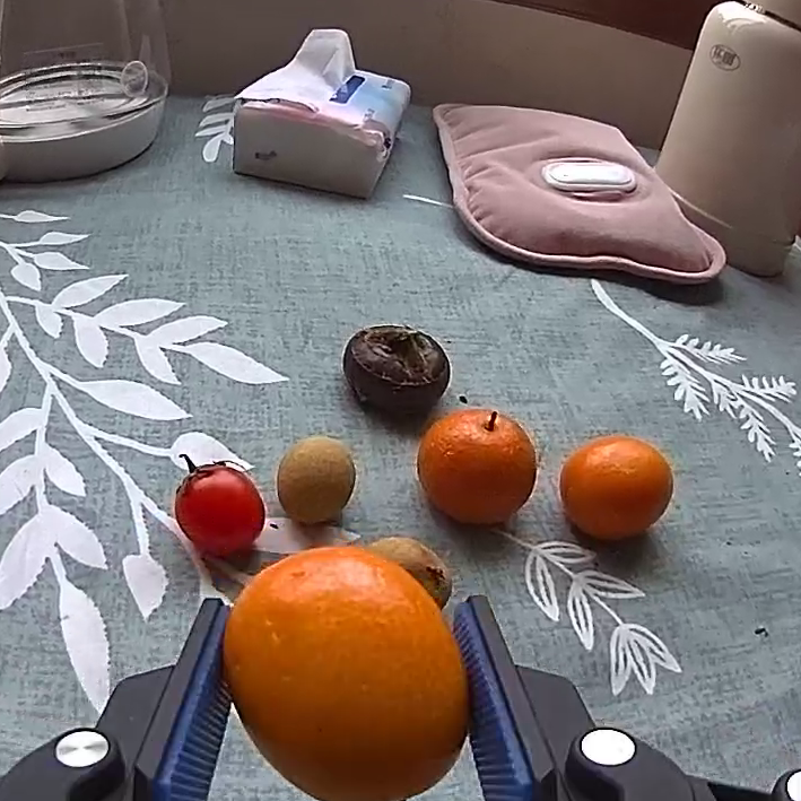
<question>Would sliding the red tomato at pixel column 219, row 507 rightward in the image start closing the horizontal gap to the dark wrinkled fruit at pixel column 398, row 366?</question>
<answer>Yes</answer>
<question>After swapping the red tomato at pixel column 219, row 507 with the dark wrinkled fruit at pixel column 398, row 366, is the red tomato at pixel column 219, row 507 on the left or right side of the dark wrinkled fruit at pixel column 398, row 366, as seen by the camera?</question>
<answer>Right</answer>
<question>Cropping away the lower part of the picture bit by bit, which of the dark wrinkled fruit at pixel column 398, row 366 or the red tomato at pixel column 219, row 507 is the last to remain?</question>
<answer>The dark wrinkled fruit</answer>
